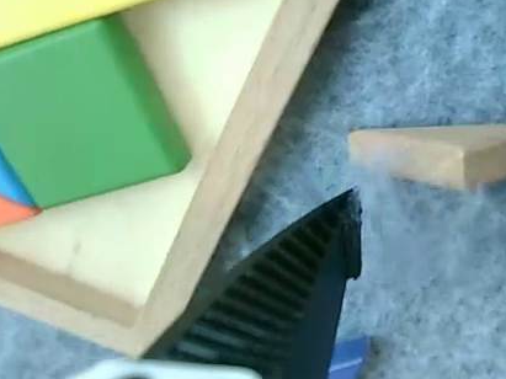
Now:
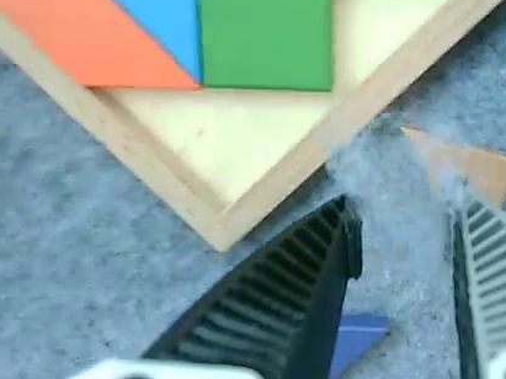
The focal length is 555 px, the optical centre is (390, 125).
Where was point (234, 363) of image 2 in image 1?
on the gripper
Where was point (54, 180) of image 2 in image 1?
out of view
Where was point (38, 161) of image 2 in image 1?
out of view
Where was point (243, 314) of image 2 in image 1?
on the gripper
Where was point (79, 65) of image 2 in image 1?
out of view
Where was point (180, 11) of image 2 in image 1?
out of view
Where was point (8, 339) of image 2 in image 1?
out of view
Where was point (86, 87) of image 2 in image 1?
out of view
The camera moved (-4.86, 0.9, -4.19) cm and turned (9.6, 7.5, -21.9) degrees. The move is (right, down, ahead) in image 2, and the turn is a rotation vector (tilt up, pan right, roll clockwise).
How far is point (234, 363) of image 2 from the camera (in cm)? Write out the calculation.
In image 1: it moves with the camera, so can't triangulate
Estimated depth ≈ 7.9 cm
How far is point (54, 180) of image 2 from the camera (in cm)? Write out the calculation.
In image 1: out of view, so can't triangulate
Estimated depth ≈ 17.0 cm
